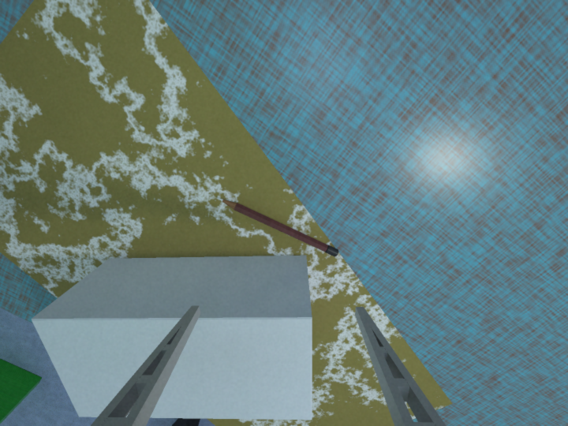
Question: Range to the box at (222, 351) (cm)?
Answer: Approx. 17.7 centimetres.

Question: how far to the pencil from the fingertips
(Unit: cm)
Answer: Approx. 10.0 centimetres.

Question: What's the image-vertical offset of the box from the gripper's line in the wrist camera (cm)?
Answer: 5.8 centimetres down.

